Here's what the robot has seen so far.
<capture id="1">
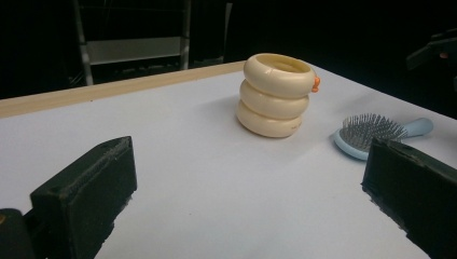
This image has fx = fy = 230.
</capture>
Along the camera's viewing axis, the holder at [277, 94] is 11.9 inches out.
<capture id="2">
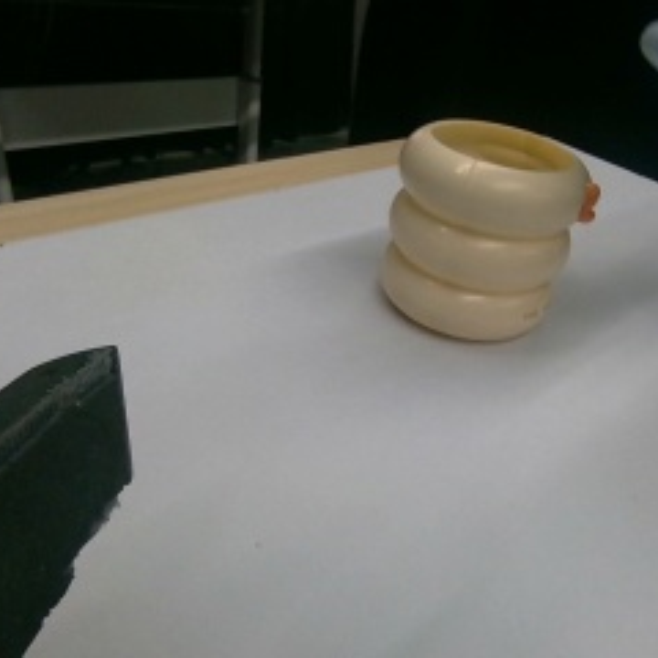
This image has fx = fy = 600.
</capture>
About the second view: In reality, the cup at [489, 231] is 3.8 inches wide.
